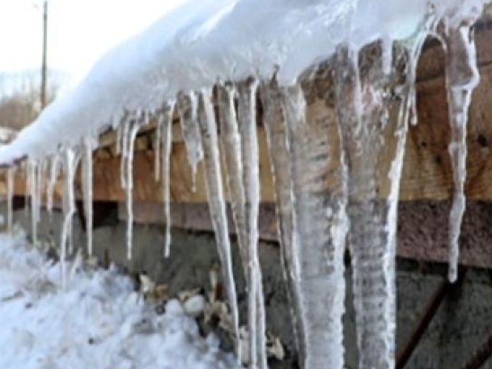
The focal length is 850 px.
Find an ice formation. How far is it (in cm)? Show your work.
Position in the image: (87, 187)
Edge pixels: (85, 136), (88, 253)
Size in pixels = sqrt((88 - 85)**2 + (253 - 136)**2) = 117 px
Real size ~ 37.9 cm
Distance from the camera = focal length * real size / size in pixels = 850 * 37.9 / 117 = 275.3 cm
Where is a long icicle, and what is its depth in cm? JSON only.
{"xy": [253, 236], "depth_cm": 170.5}
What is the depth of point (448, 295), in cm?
171.5
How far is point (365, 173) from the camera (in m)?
1.266
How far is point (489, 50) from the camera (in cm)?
126.9
